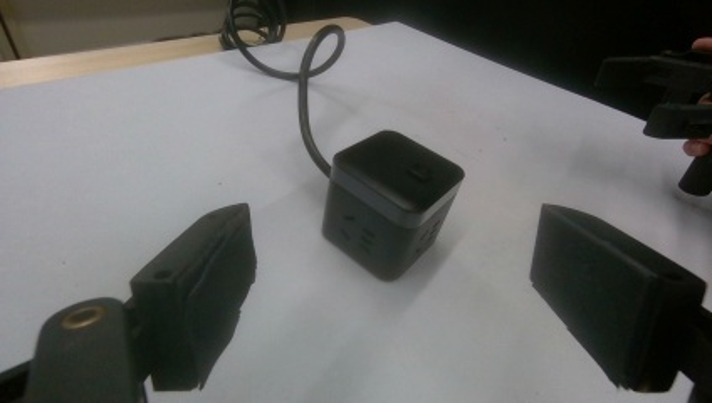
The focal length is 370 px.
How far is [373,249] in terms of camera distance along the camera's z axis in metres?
0.203

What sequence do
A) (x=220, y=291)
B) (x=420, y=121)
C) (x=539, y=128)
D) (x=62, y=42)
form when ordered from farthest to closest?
1. (x=62, y=42)
2. (x=539, y=128)
3. (x=420, y=121)
4. (x=220, y=291)

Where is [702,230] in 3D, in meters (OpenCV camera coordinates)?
(0.306, 0.026, 0.319)

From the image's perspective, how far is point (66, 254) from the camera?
18.8cm

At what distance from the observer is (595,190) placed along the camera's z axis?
334 mm

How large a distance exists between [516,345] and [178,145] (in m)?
0.262

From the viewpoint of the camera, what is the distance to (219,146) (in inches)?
11.02

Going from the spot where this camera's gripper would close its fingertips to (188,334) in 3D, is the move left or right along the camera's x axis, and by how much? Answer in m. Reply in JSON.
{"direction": "left", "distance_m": 0.039}

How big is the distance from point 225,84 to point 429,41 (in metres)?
0.364

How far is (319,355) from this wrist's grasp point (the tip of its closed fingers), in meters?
0.093

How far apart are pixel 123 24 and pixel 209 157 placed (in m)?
1.415

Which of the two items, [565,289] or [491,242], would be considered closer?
[565,289]

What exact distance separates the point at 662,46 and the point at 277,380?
666 millimetres

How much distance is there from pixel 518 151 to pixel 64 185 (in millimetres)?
370

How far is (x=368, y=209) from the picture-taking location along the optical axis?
19.1 cm

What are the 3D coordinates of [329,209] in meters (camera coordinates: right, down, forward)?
(-0.015, 0.004, 0.212)

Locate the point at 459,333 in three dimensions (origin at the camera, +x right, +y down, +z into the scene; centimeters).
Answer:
(5.5, 7.1, 19.6)

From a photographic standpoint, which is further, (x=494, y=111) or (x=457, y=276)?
(x=494, y=111)

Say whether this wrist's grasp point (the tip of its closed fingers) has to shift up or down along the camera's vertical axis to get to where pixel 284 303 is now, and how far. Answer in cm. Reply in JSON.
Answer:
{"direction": "down", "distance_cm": 4.5}

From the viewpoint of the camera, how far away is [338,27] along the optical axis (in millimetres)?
304

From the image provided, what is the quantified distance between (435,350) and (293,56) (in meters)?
0.374

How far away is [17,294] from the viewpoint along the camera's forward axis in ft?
0.553

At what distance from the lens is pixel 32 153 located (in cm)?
23.7

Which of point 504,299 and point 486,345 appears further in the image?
point 504,299

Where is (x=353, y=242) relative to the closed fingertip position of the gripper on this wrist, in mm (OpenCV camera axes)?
(-11, 16, 98)

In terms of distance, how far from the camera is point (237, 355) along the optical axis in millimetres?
166

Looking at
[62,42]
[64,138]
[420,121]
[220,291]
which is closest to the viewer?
[220,291]
